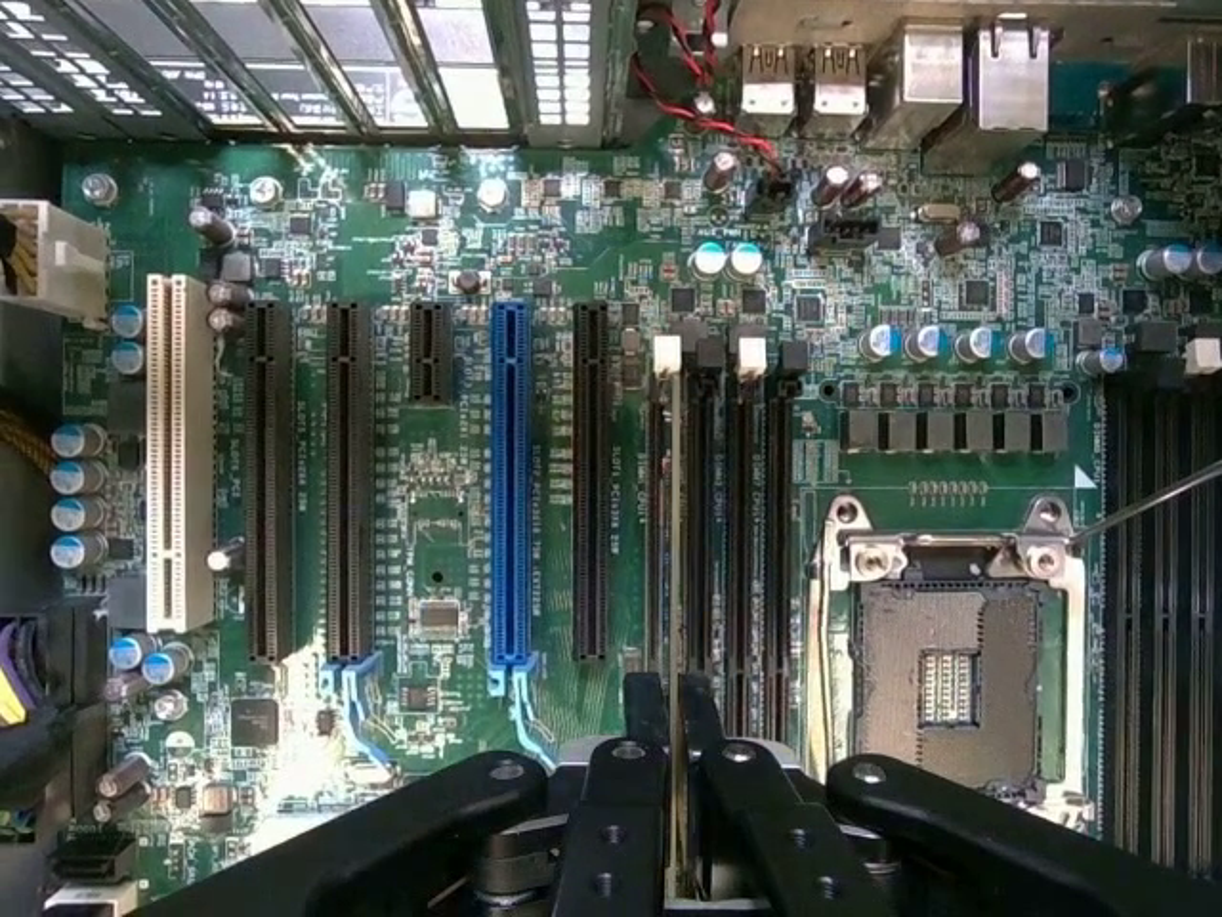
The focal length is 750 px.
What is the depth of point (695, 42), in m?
0.173
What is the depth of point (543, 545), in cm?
19.8
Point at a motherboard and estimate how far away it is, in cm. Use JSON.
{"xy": [537, 425], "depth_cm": 19.7}
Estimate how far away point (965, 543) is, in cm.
19.8
